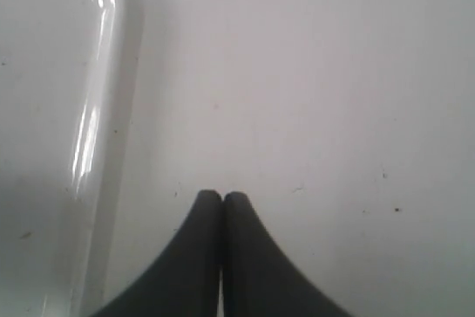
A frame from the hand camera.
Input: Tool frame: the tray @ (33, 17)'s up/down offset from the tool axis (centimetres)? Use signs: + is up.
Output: 3.7
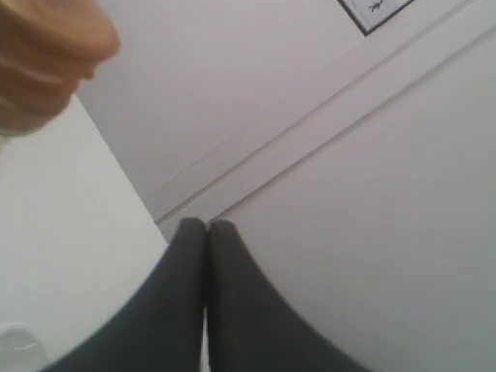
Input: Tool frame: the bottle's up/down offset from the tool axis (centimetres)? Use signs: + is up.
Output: 5.5
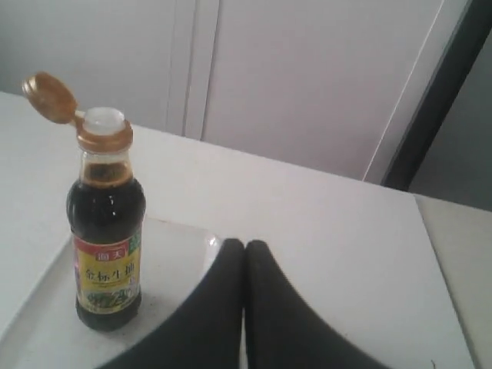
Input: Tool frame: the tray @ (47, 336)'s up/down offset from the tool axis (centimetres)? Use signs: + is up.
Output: -22.7
